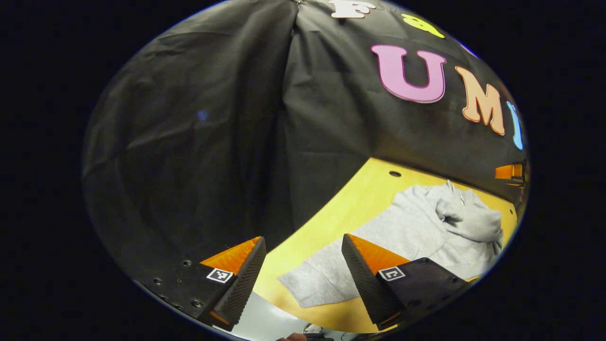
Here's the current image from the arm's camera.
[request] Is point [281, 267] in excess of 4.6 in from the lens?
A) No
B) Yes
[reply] B
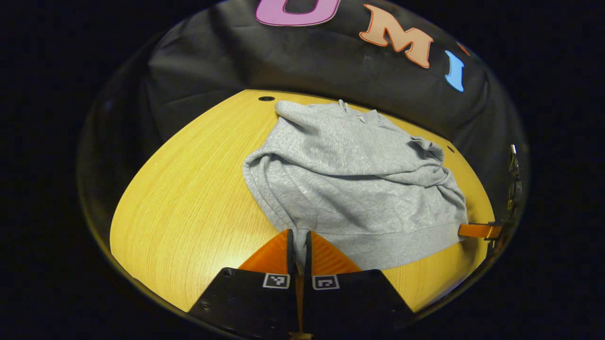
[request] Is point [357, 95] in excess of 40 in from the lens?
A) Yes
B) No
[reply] B
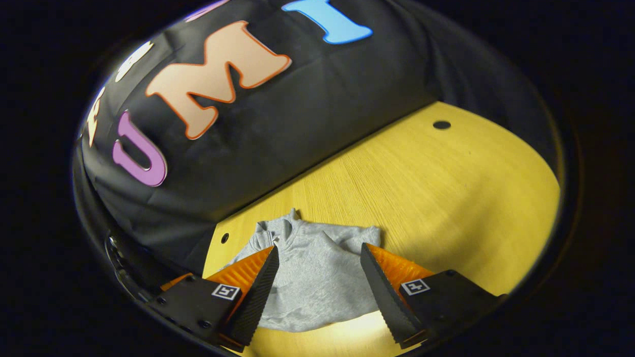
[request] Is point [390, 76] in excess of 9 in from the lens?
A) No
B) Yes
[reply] B
